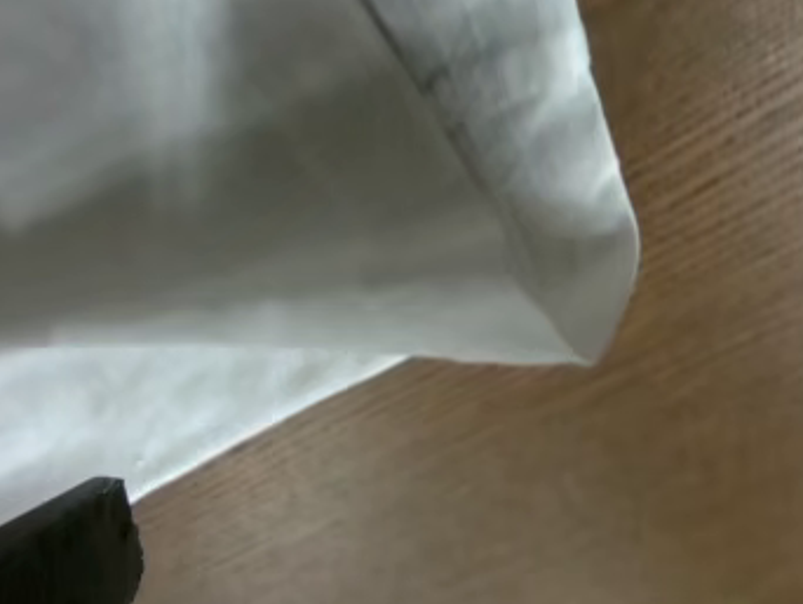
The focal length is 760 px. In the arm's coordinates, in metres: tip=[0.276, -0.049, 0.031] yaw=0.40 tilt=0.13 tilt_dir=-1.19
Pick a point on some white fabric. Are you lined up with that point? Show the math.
White fabric: pixel (181, 163)
Where the gripper would land: (492, 314)
Gap right in the picture ≈ -0.048 m
Gap up in the picture ≈ 0.028 m
Picture right, in the arm's axes = (cos(yaw), sin(yaw)) = (cos(0.40), sin(0.40)) = (0.921, 0.389)
Picture up, in the arm's axes = (-sin(yaw), cos(yaw)) = (-0.389, 0.921)
Move = gap right × picture right + gap up × picture up = -0.048 × (0.921, 0.389) + 0.028 × (-0.389, 0.921) = (-0.055, 0.007) m
New position = tip + move = (0.276, -0.049) + (-0.055, 0.007) = (0.221, -0.042) m
Length of the move = √((-0.055)² + 0.007²) = 0.055 m
Lined up (within 0.02 m)? 0.055 ≥ 0.02, so no
